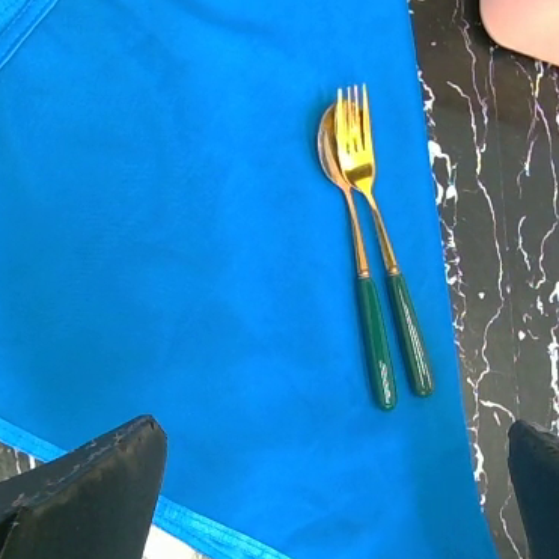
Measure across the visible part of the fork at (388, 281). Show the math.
Physical span: about 18.4 cm
Edge pixels: (346, 97), (414, 392)
Span in the image = sqrt((414 - 346)^2 + (392 - 97)^2) = 303 px
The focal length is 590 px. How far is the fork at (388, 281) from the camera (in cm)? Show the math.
Distance = focal length * physical span / span in the image = 590 * 18.4 / 303 = 35.8 cm
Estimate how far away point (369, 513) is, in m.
0.364
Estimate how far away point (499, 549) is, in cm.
42.7
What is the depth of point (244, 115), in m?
0.321
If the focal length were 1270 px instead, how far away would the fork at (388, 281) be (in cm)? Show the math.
Distance = focal length * physical span / span in the image = 1270 * 18.4 / 303 = 77.1 cm
